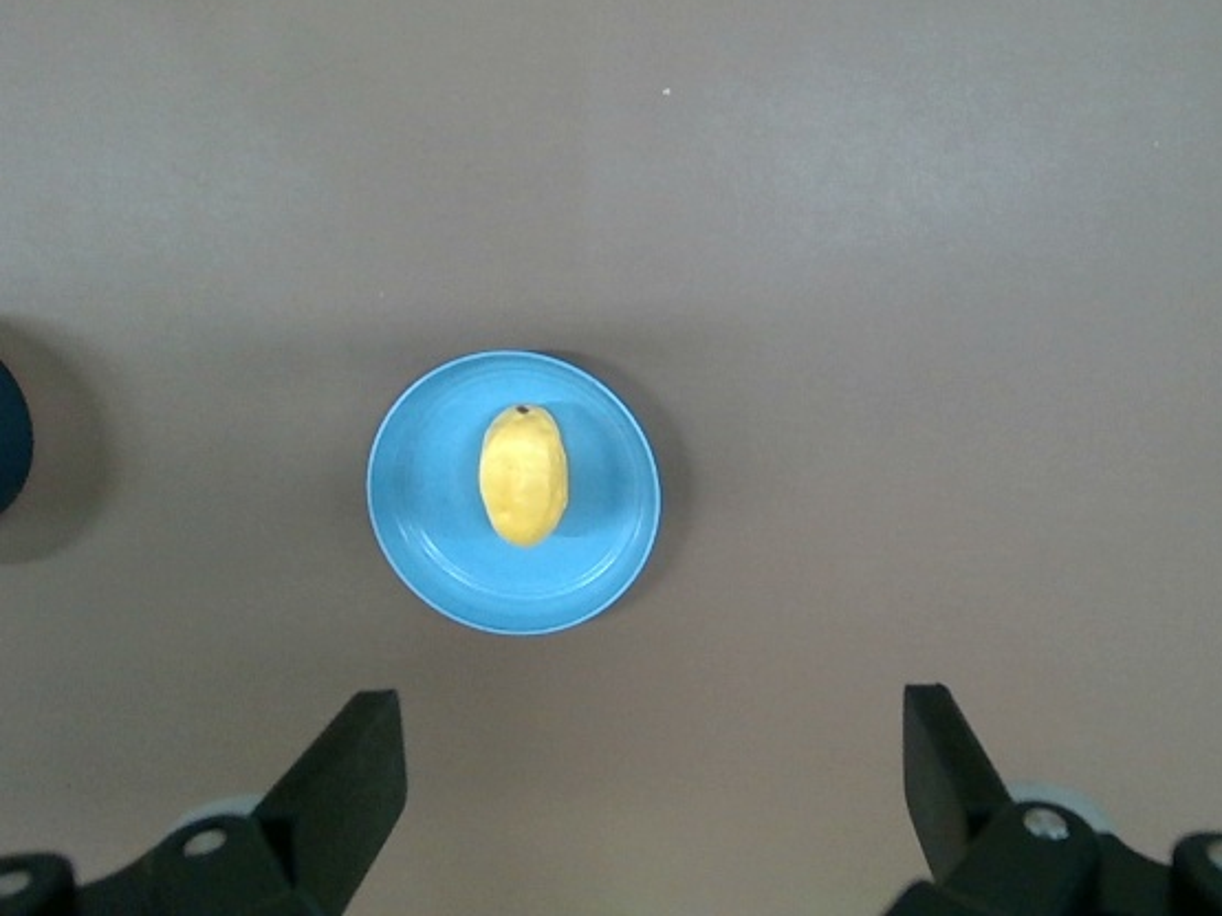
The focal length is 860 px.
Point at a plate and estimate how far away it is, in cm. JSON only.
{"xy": [496, 586], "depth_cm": 59.3}
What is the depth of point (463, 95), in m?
0.55
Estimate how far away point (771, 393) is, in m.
0.57
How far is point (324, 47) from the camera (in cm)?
54.5
